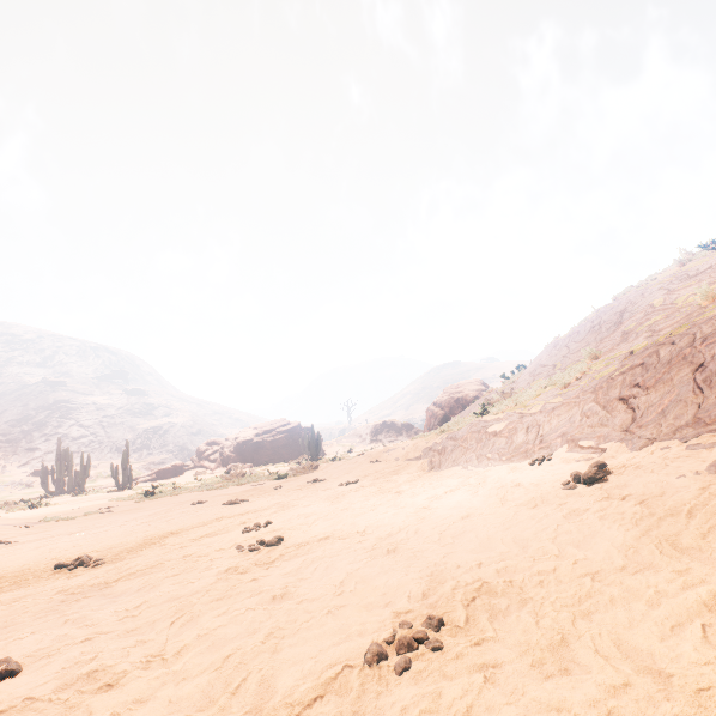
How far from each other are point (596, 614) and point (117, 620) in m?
3.85

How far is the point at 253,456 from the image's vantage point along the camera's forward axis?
4088cm

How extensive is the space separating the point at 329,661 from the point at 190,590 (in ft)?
7.75

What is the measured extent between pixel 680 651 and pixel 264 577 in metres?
3.54

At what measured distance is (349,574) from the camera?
379cm

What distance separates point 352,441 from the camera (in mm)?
52219

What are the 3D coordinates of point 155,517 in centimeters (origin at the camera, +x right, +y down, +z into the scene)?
(-534, 423, 1028)

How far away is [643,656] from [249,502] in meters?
9.85

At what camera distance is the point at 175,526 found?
8.34m

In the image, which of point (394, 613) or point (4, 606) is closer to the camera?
point (394, 613)

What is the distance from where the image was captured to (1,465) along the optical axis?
58590mm

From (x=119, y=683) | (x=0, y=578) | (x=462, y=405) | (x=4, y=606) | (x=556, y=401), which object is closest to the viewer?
(x=119, y=683)

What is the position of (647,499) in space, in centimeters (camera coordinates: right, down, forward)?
(296, 146, 386)

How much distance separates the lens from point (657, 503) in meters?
3.69

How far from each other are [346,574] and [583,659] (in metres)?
2.25

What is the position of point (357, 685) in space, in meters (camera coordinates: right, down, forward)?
(0.00, 1.73, 2.04)

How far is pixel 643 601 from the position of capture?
7.92 feet

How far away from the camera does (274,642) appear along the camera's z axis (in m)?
2.65

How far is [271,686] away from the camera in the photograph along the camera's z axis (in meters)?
2.19

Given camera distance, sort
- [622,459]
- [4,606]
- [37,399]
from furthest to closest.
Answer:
1. [37,399]
2. [622,459]
3. [4,606]

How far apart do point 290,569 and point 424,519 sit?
2208 mm

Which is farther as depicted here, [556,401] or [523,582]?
[556,401]

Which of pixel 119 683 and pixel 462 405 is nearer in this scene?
pixel 119 683
